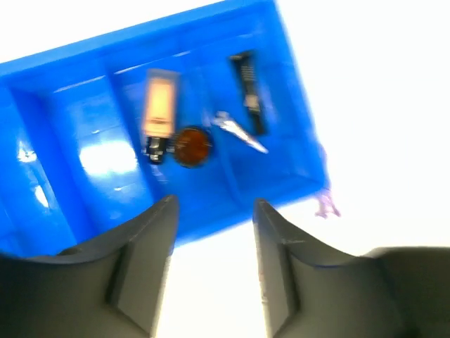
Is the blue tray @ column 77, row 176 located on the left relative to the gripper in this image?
Yes.
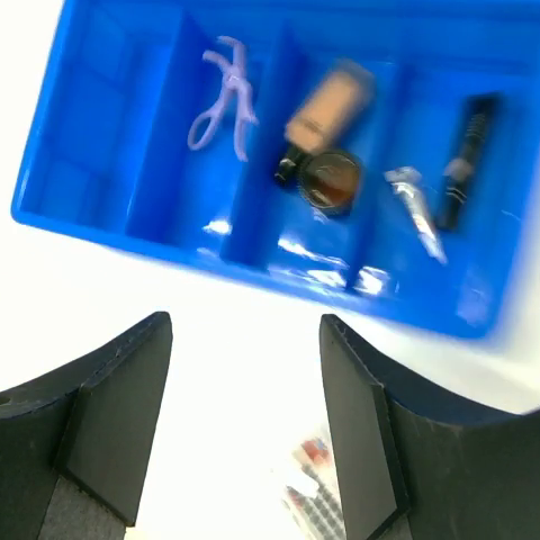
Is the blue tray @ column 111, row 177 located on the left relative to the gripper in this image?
Yes.
